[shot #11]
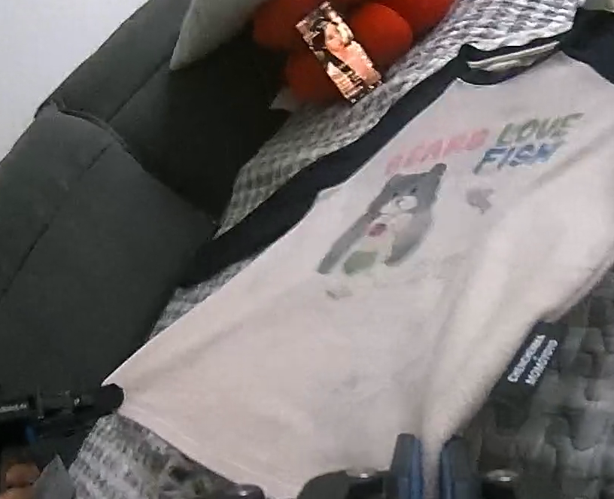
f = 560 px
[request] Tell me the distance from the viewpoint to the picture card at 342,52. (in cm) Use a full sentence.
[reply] In this image, the depth of the picture card at 342,52 is roughly 81.0 centimetres.
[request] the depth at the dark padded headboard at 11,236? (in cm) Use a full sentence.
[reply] The distance from the camera to the dark padded headboard at 11,236 comes out to 90.6 centimetres.
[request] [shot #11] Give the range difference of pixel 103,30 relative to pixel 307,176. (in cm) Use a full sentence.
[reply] Pixel 103,30 sits deeper in the scene than pixel 307,176, by 52.1 centimetres.
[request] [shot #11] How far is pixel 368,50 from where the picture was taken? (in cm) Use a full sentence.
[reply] Relative to the camera, pixel 368,50 sits at a depth of 80.6 centimetres.
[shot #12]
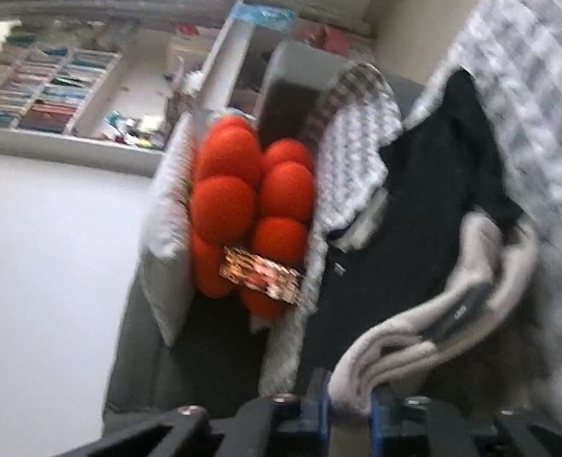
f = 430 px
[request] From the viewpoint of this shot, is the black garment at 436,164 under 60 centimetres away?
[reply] yes
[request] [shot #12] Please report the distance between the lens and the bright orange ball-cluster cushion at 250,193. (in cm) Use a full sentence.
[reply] The bright orange ball-cluster cushion at 250,193 is at a depth of 79.2 centimetres.
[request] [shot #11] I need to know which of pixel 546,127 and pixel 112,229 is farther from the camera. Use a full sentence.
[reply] Between pixel 546,127 and pixel 112,229, the one lying at greater depth is pixel 112,229.
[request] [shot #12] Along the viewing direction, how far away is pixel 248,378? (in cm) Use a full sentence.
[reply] The distance from the camera to pixel 248,378 comes out to 95.2 centimetres.
